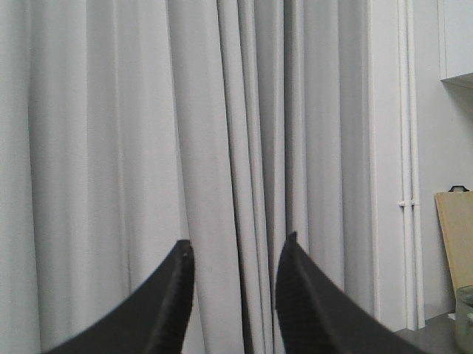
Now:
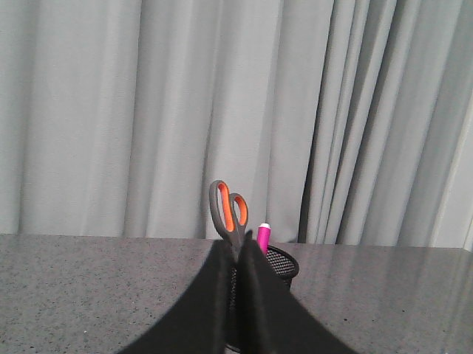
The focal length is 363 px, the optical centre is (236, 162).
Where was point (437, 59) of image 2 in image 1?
[331, 167]
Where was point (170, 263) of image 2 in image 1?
out of view
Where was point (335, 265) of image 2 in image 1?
out of view
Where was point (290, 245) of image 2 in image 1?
out of view
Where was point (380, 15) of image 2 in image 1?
[273, 143]
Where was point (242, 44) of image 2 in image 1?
[148, 204]
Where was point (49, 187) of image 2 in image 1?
out of view
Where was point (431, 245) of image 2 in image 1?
hidden
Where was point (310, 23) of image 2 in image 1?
[211, 165]
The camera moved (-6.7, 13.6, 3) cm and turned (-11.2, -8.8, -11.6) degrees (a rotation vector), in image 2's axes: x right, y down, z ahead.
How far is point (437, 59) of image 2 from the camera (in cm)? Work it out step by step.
Match in image 1: (331, 167)
Lens distortion: small
With the camera's turn undone = (331, 167) rotated by (11.2, 8.8, 11.6) degrees = (399, 120)
Parallax in y = 120 - 59 = 61 px
Pixels from centre = 120 - 162 = -42 px
Depth = (focal length * move down - pixels from centre * move ahead) / parallax = (363 * 13.6 - (-42) * 3) / 61 = (4936.8 - (-126)) / 61 = 5062.8 / 61 = 83.0 cm
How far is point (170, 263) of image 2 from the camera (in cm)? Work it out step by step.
Match in image 1: out of view, so can't triangulate
Depth by eye ≈ 58.5 cm
